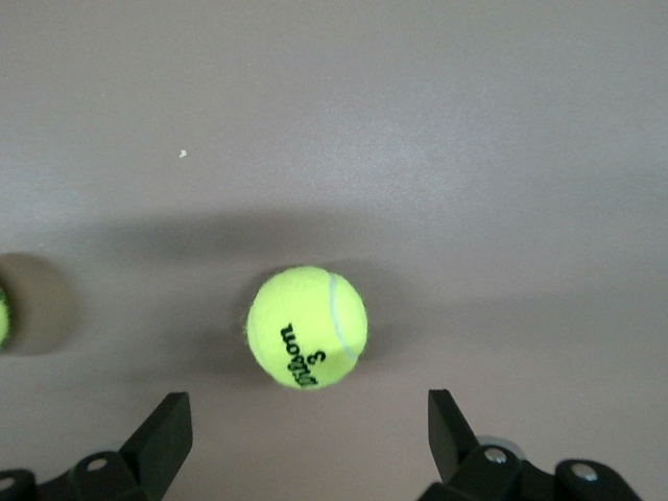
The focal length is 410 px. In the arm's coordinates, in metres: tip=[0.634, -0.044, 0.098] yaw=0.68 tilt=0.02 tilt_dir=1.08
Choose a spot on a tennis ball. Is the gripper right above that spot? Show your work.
Tennis ball: pixel (307, 315)
Spot straight below the gripper: (313, 360)
Error right in the picture: about -0.003 m
Error up in the picture: about 0.023 m
Picture right, in the arm's axes = (cos(yaw), sin(yaw)) = (cos(0.68), sin(0.68)) = (0.778, 0.629)
Picture up, in the arm's axes = (-sin(yaw), cos(yaw)) = (-0.629, 0.778)
Move = error right * picture right + error up * picture up = -0.003 * (0.778, 0.629) + 0.023 * (-0.629, 0.778) = (-0.017, 0.016) m
Goal = tip + move = (0.634, -0.044) + (-0.017, 0.016) = (0.617, -0.028) m
Distance to move = sqrt((-0.017)^2 + 0.016^2) = 0.023 m
Lined up (within 0.02 m)? 0.023 >= 0.02, so no
